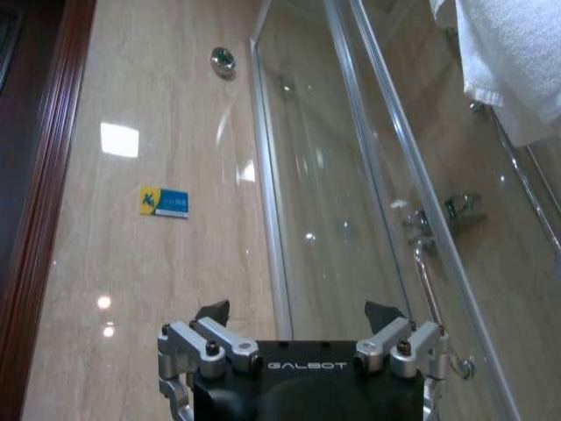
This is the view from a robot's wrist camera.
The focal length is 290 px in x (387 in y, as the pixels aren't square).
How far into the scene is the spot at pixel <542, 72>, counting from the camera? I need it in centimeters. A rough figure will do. roughly 32 centimeters
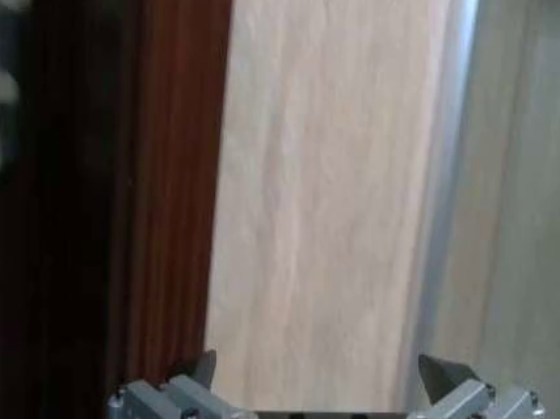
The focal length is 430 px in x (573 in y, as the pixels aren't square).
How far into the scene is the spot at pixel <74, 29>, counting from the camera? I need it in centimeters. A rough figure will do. roughly 31 centimeters
